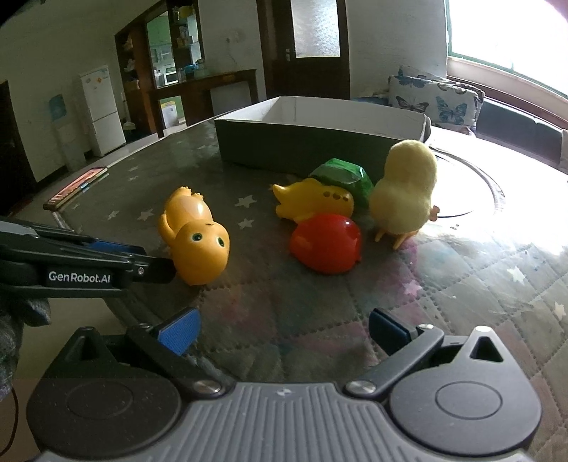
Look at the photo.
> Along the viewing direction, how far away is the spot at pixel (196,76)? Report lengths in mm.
2287 millimeters
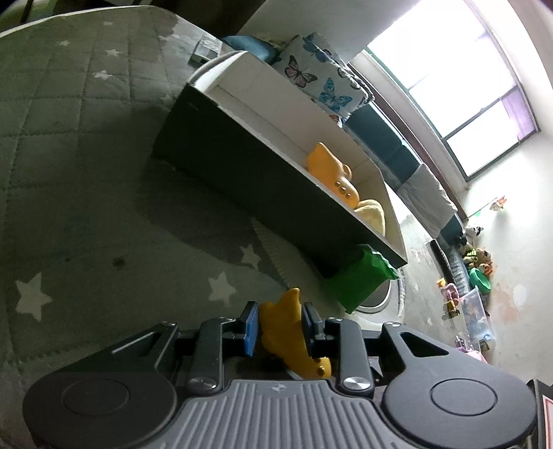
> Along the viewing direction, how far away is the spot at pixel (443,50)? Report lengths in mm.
1817 millimeters
